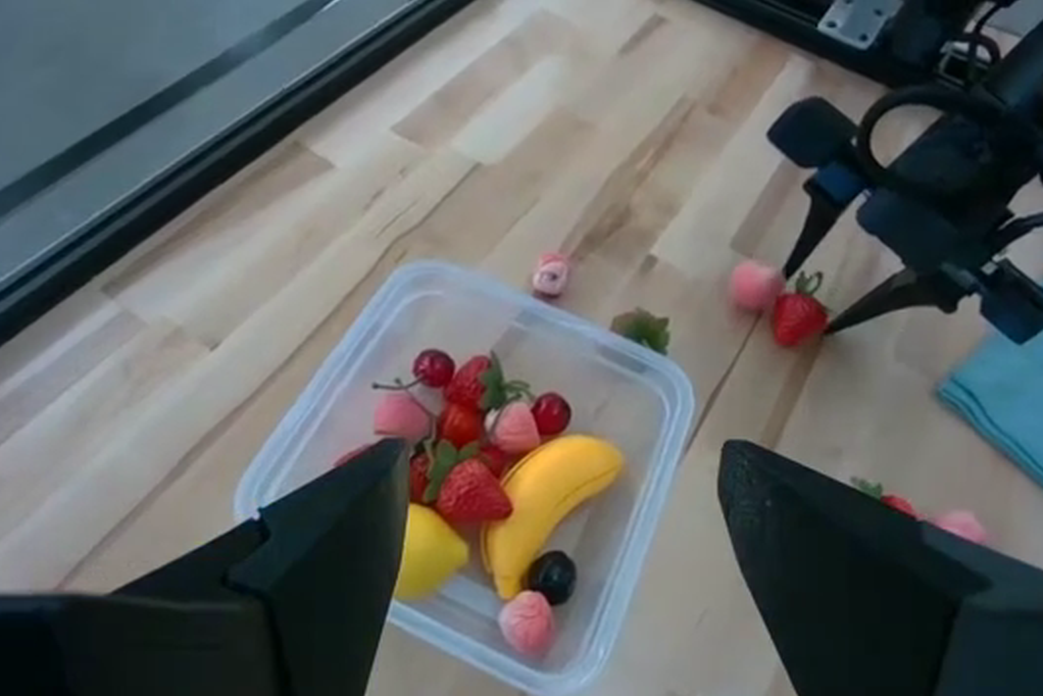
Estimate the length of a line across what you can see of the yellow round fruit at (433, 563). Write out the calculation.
Actual span ≈ 3.8 cm
Edge pixels: (428, 595), (441, 517)
Span in the image = √((441 − 428)² + (595 − 517)²) = 79 px
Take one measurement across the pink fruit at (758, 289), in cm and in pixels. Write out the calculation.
Actual span ≈ 3.7 cm
Edge pixels: (730, 275), (775, 298)
Span in the image = √((775 − 730)² + (298 − 275)²) = 51 px
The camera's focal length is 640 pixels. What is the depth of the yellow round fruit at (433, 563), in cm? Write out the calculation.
Distance from the camera = focal length × actual span ÷ span in the image = 640 × 3.8 ÷ 79 = 30.8 cm
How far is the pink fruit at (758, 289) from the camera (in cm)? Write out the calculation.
Distance from the camera = focal length × actual span ÷ span in the image = 640 × 3.7 ÷ 51 = 46.4 cm
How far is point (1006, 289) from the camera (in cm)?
37.2
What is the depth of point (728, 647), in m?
0.352
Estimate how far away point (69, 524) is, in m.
0.343
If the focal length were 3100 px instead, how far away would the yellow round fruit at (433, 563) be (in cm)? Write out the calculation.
Distance from the camera = focal length × actual span ÷ span in the image = 3100 × 3.8 ÷ 79 = 149.1 cm
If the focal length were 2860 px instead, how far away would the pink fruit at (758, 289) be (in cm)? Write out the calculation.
Distance from the camera = focal length × actual span ÷ span in the image = 2860 × 3.7 ÷ 51 = 207.5 cm
